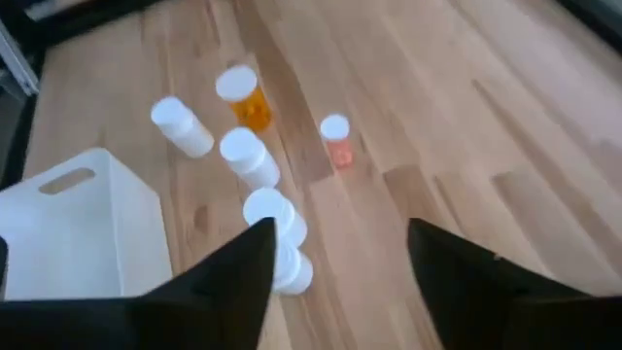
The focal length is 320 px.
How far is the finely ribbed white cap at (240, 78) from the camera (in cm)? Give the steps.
Physical size ≈ 4.5 cm
Edge pixels: (222, 97), (251, 68)
Size in pixels = sqrt((251 - 222)^2 + (97 - 68)^2) = 41 px
Depth = focal length * physical size / size in pixels = 320 * 4.5 / 41 = 35.1 cm
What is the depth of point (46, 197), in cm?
32.7
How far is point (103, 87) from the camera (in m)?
0.49
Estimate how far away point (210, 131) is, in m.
0.40
